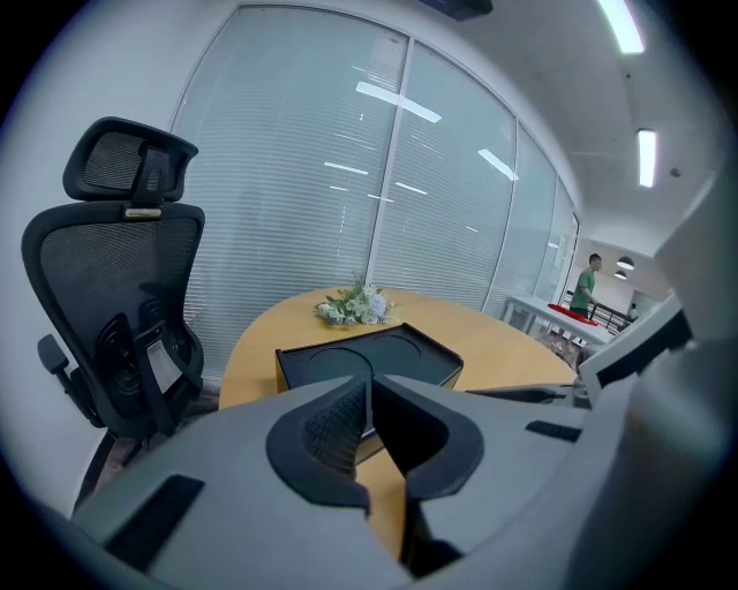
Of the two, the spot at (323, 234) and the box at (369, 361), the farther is the spot at (323, 234).
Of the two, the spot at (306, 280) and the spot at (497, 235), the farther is the spot at (497, 235).
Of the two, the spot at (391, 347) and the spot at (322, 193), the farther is the spot at (322, 193).
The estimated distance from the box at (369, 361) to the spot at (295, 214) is twenty-seven inches.
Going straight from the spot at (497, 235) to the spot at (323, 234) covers forty-nine inches.
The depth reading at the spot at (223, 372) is thirty inches.
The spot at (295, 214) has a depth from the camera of twenty-six inches.
